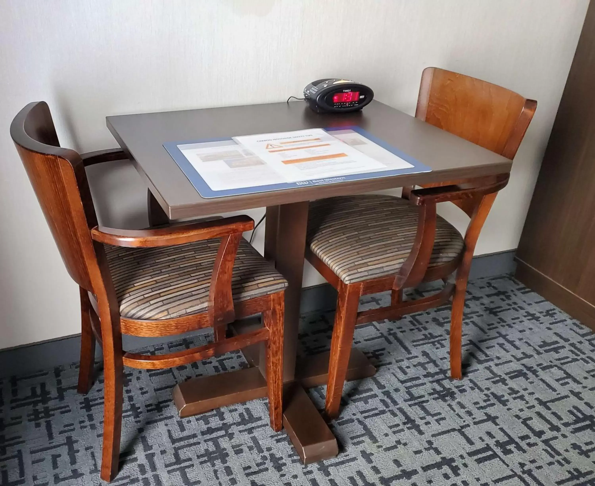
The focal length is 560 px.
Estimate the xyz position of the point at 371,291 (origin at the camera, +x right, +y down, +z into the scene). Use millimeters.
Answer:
(200, 131, 1499)

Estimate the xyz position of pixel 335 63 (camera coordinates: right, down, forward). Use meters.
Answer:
(0.12, -0.56, 1.74)

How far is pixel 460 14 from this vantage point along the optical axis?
185 centimetres

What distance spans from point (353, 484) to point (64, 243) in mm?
934

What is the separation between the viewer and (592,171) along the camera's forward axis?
2047 mm

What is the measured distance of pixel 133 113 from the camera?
5.08 ft

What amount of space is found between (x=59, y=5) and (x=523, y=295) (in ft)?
6.46

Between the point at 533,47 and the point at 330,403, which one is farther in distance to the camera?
the point at 533,47

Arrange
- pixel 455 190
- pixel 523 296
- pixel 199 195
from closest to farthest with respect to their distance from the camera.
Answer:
pixel 199 195
pixel 455 190
pixel 523 296

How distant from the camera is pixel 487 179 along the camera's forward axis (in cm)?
143

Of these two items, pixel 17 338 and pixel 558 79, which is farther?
pixel 558 79

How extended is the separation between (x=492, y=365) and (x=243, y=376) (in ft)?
2.83

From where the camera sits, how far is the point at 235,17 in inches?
60.7

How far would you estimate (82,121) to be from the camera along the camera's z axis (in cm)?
151

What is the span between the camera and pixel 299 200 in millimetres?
1142

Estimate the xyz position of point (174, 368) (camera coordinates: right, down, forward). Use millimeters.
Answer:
(-397, 406, 1806)

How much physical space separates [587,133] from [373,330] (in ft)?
3.50

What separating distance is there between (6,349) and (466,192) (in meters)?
1.43

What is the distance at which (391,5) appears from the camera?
173 centimetres

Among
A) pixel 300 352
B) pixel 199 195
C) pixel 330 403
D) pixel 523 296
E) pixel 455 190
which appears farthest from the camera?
pixel 523 296

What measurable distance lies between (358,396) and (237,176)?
2.96ft

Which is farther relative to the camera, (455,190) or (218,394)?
(218,394)

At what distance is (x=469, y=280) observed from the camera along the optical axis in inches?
95.4
